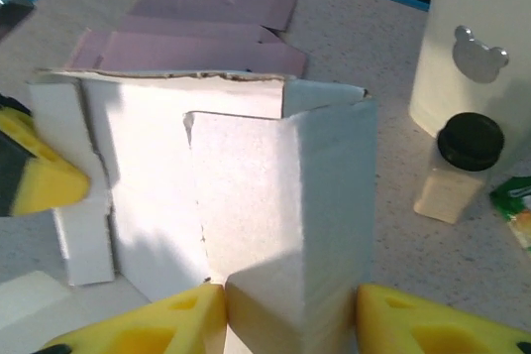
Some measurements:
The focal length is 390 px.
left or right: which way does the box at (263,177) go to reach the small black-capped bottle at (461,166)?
Right
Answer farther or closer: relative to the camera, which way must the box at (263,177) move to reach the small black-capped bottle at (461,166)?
Farther
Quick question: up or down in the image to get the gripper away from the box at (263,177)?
Down
